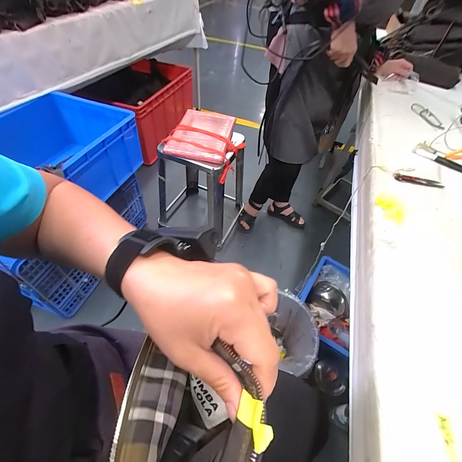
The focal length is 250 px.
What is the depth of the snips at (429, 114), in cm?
73.2
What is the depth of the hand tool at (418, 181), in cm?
52.5
